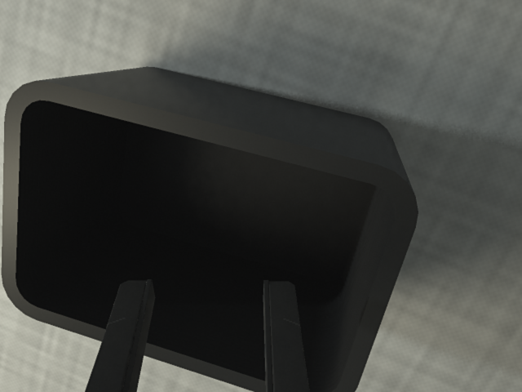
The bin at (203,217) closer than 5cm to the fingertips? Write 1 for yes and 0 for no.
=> 0
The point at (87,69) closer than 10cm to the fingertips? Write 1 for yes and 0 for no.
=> 0
